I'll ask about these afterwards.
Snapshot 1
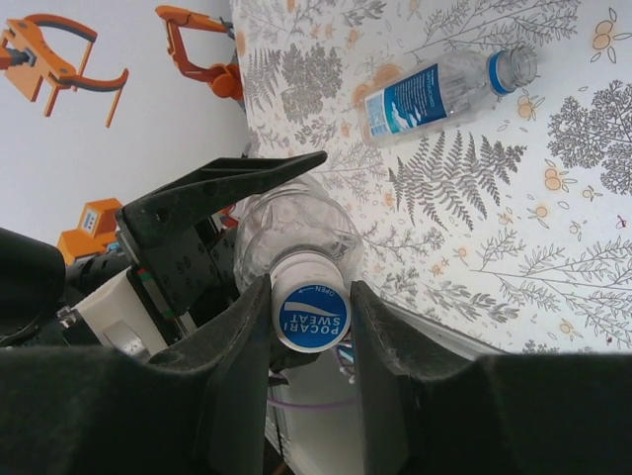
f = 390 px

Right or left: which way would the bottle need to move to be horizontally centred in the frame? Left.
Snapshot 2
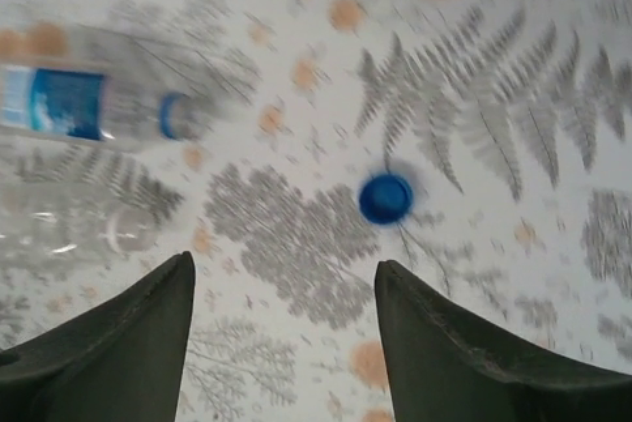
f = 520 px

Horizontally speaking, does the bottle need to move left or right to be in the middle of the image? Right.
